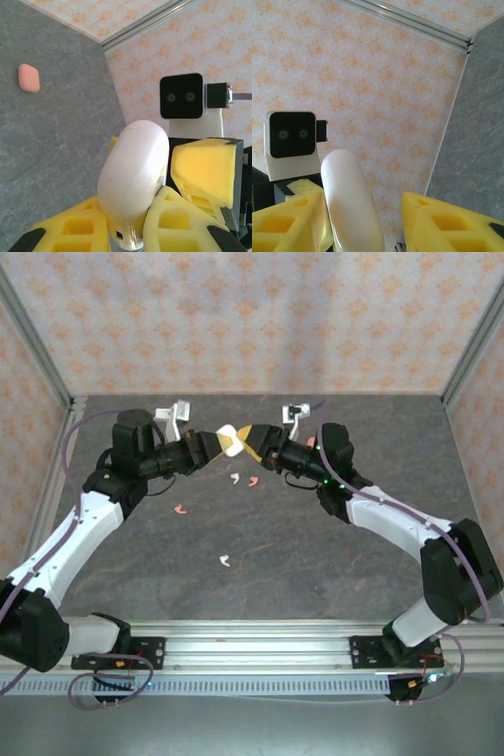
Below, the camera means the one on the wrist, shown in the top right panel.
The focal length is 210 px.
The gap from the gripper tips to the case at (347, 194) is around 0.008 metres.
